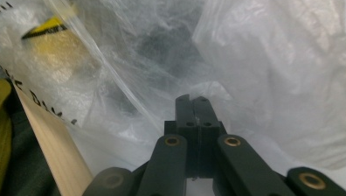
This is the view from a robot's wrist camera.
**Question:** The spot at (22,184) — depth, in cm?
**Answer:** 19.9

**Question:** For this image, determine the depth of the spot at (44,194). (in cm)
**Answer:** 19.3

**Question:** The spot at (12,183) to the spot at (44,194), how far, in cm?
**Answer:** 3.8

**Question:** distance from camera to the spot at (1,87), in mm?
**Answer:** 272

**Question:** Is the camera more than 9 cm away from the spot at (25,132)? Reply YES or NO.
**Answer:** YES

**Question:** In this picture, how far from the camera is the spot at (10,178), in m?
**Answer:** 0.201

